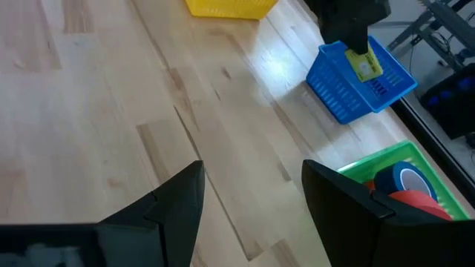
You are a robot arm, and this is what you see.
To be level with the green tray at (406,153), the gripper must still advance 16.2 centimetres.
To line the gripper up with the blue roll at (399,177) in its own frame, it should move 16.2 centimetres right and 7.9 centimetres down.
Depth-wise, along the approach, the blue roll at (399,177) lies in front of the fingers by 12.4 centimetres.
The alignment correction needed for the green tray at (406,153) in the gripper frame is 19.2 centimetres right and 6.8 centimetres down.
